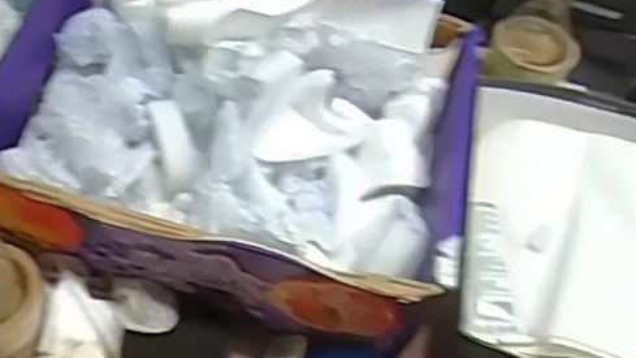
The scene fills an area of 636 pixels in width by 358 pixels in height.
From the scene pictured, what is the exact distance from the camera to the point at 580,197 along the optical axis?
2.668 ft

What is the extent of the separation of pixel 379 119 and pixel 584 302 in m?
0.24

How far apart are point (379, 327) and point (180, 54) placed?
0.32 meters

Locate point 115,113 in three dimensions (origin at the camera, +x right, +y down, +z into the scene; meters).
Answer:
(-0.181, -0.058, 0.690)

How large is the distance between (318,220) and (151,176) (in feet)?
0.50

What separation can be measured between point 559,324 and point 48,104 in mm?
489

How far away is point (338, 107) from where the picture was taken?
0.75 meters

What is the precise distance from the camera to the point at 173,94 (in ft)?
2.38

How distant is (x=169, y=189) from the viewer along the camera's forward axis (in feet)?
2.26

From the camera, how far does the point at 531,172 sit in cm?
84.1

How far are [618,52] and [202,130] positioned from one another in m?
0.54

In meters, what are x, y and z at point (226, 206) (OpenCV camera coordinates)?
(-0.073, 0.022, 0.623)

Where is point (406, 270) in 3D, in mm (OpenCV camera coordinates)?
(68, 73, 651)

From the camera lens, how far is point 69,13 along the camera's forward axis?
749 millimetres

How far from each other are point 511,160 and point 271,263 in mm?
340

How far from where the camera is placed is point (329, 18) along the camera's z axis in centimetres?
70.7

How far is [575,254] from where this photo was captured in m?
0.77

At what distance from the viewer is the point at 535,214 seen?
81.0cm
